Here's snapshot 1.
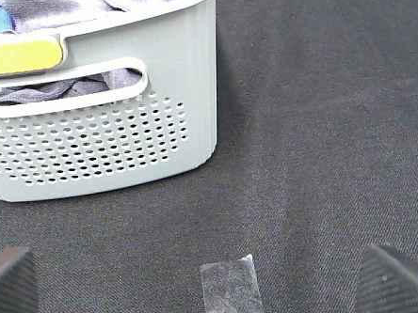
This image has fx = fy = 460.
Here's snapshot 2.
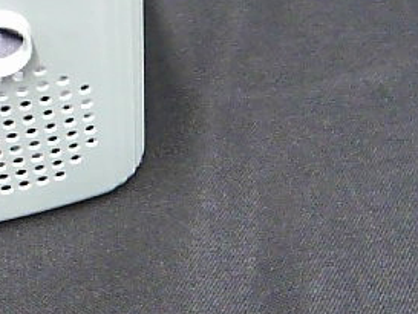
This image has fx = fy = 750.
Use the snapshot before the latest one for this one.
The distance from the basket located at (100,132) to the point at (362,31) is 37.3cm.
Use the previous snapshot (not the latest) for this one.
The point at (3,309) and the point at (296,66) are 49.7cm apart.
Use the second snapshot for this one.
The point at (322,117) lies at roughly 50.2cm from the camera.
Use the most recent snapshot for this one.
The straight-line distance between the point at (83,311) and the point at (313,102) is 21.0cm.
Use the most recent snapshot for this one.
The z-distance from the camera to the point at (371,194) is 46.2cm.
